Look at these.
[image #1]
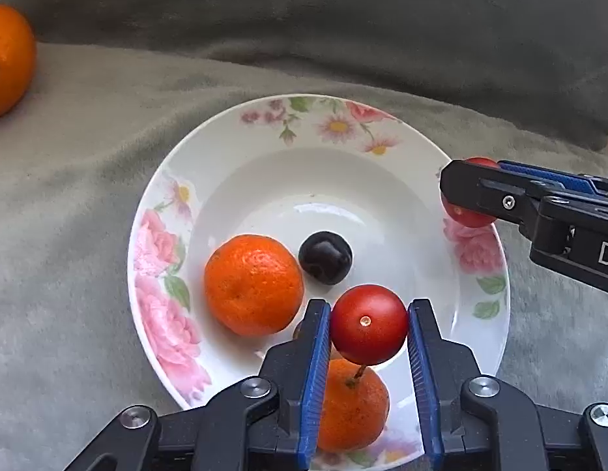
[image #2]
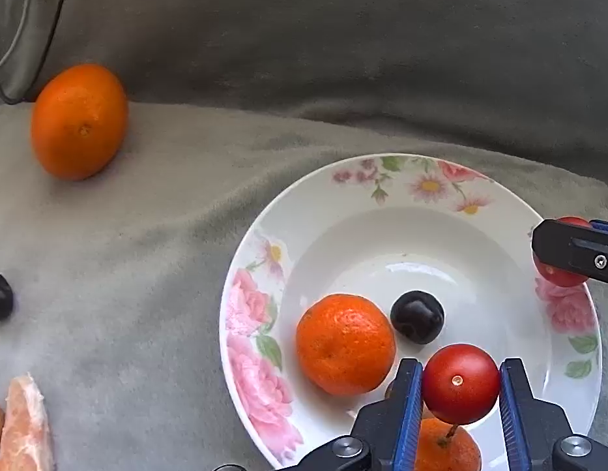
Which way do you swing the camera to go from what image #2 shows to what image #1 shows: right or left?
right
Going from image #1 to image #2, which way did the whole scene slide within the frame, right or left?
right
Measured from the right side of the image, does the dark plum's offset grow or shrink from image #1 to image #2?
shrink
